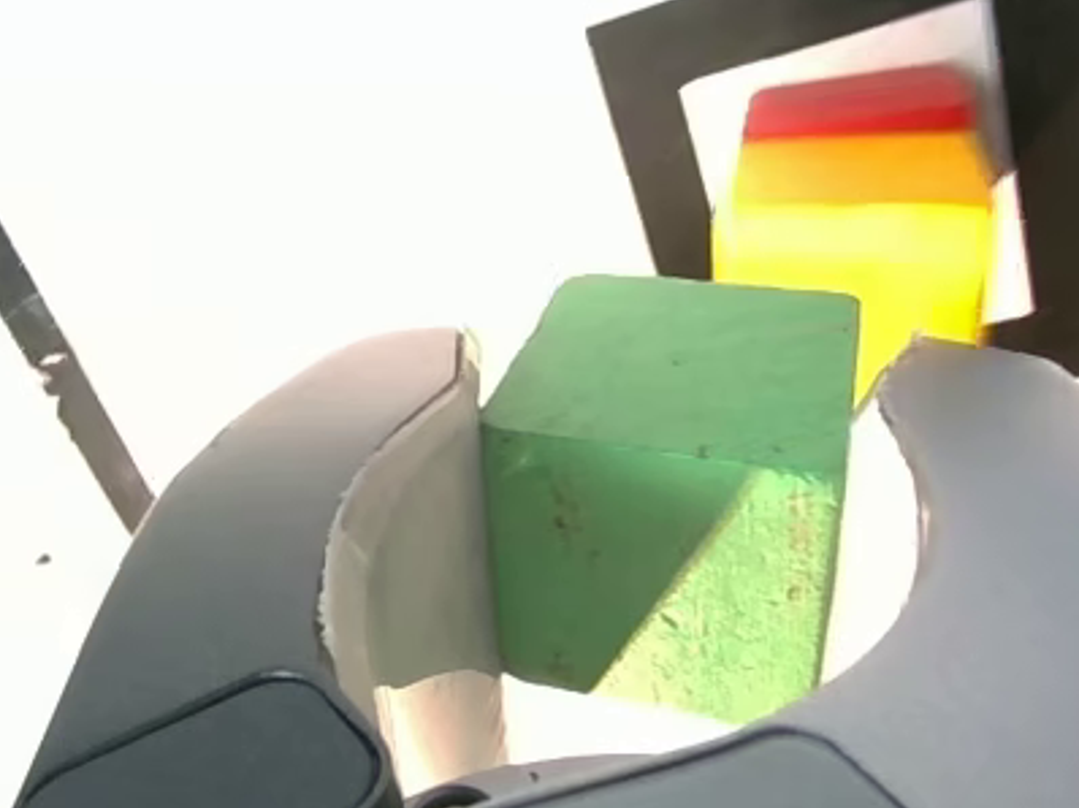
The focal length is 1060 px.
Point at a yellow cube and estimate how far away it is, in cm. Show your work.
Pixel: (866, 239)
Opposite edges: (714, 273), (990, 259)
Apparent size = √((990 − 714)² + (273 − 259)²) = 276 px
Real size ≈ 4.2 cm
Depth = focal length × real size ÷ apparent size = 1060 × 4.2 ÷ 276 = 16.1 cm
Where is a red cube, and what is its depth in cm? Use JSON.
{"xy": [866, 107], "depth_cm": 19.3}
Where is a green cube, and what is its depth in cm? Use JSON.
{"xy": [676, 475], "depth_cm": 10.4}
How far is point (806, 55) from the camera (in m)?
0.22
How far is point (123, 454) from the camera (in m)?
0.33
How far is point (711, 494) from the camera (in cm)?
10.4
